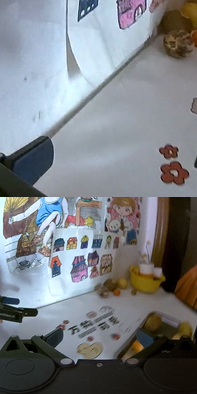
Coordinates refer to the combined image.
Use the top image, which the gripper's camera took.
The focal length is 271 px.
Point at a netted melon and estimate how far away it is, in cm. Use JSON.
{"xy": [177, 44], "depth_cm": 45.8}
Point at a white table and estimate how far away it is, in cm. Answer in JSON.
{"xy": [137, 105], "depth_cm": 35.7}
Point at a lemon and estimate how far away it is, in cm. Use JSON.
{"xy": [194, 12], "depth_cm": 56.9}
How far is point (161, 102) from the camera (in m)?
0.37
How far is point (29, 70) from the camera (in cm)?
23.4
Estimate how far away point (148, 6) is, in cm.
40.8
